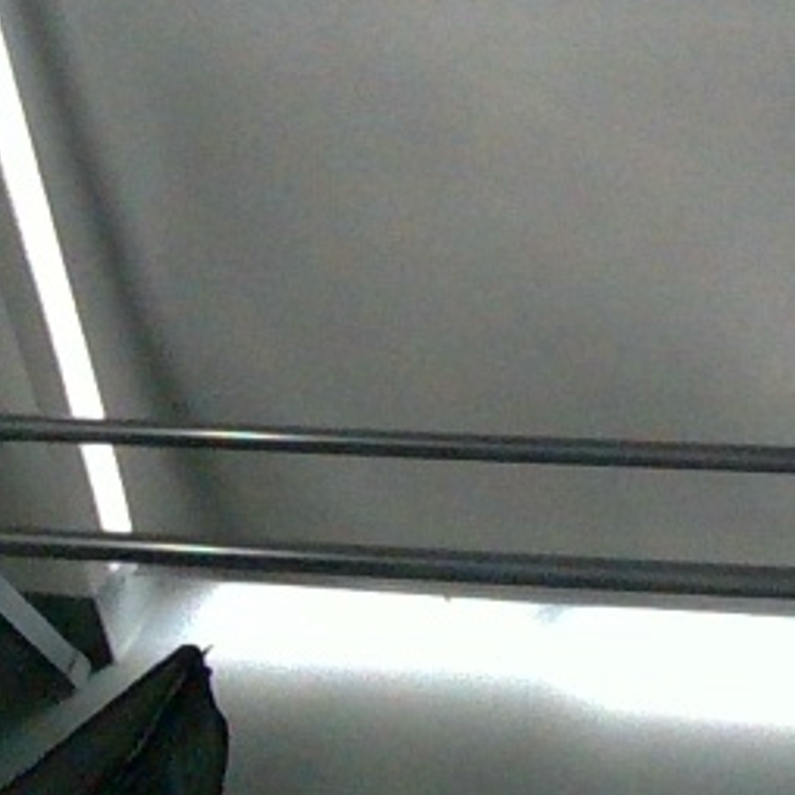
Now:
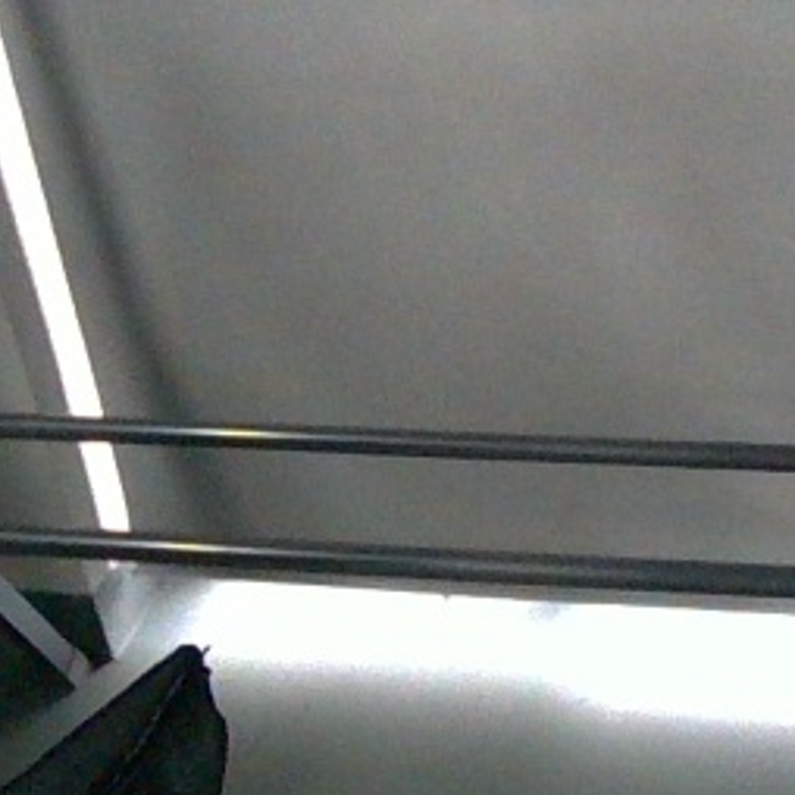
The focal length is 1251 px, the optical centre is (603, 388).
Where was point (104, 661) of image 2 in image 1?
[106, 663]
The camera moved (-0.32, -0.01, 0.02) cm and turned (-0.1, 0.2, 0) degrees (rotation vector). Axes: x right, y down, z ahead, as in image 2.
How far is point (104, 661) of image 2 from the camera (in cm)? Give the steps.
Match in image 1: (106, 663)
Lens distortion: small
With the camera's turn undone = (106, 663) rotated by (0.1, -0.2, 0) degrees = (101, 661)
Shift in x = 101 - 104 = -3 px, too small to triangulate
Estimated depth: about 177.5 cm
